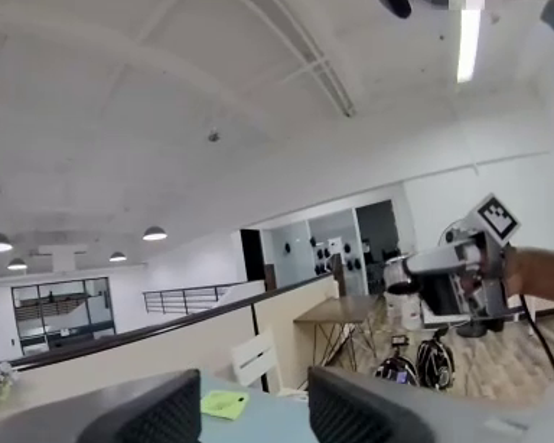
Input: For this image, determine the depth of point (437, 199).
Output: 2777 millimeters.
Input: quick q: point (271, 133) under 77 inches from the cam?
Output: No.
